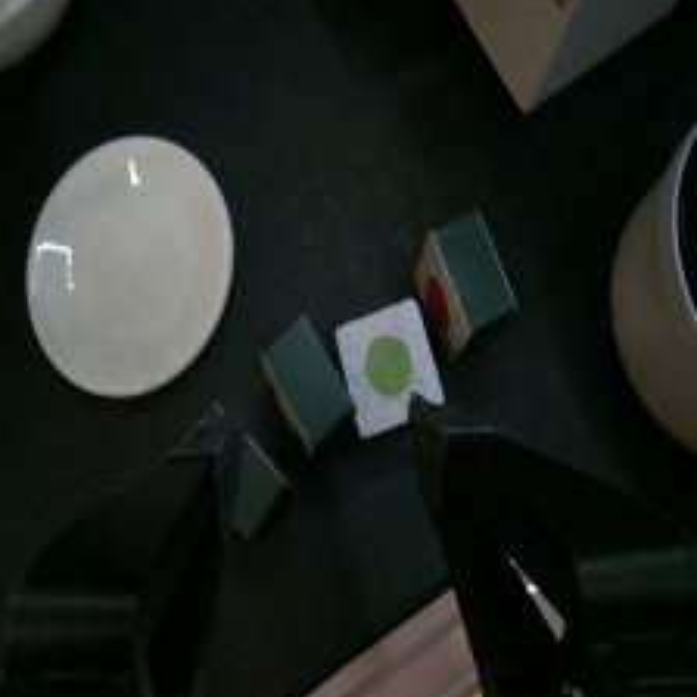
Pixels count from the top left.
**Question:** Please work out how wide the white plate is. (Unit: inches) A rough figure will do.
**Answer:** 4 inches

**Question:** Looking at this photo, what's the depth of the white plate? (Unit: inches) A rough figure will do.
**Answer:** 9 inches

